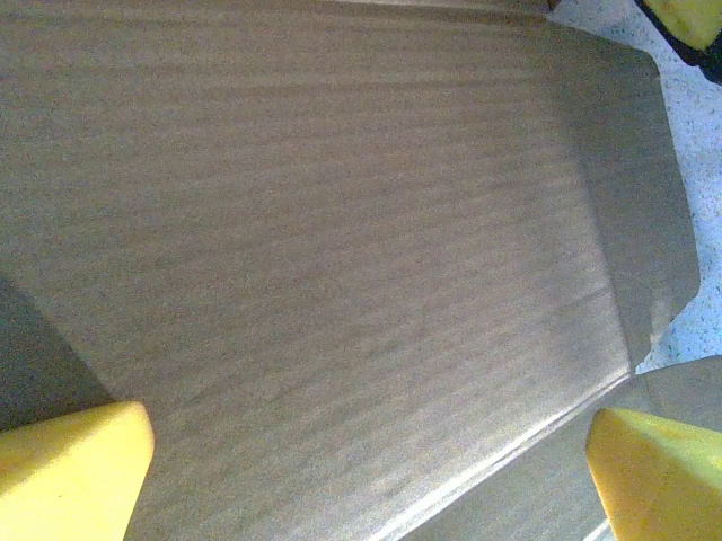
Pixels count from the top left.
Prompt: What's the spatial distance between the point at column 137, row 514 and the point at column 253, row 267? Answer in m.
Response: About 0.061 m

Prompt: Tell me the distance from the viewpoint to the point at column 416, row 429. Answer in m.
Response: About 0.133 m

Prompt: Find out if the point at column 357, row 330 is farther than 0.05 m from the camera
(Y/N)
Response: Y

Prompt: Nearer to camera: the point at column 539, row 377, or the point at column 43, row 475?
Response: The point at column 43, row 475

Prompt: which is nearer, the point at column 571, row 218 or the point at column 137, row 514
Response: The point at column 137, row 514

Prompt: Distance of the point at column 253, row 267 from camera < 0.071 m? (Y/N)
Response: N

